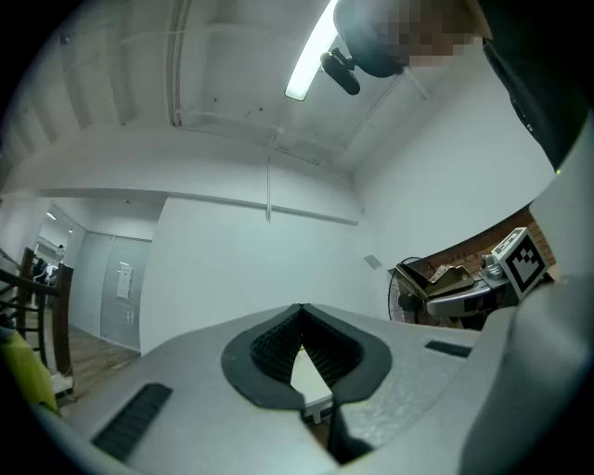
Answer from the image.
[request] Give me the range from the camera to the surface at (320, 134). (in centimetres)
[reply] about 179.0 centimetres
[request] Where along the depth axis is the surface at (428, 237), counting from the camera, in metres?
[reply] about 1.156 metres
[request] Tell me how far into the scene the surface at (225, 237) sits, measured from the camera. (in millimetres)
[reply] about 1138 millimetres
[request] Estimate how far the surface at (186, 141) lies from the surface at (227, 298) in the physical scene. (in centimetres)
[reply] about 189.0 centimetres
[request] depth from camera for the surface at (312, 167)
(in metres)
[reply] about 1.943 metres
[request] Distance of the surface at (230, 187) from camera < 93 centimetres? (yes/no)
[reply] no
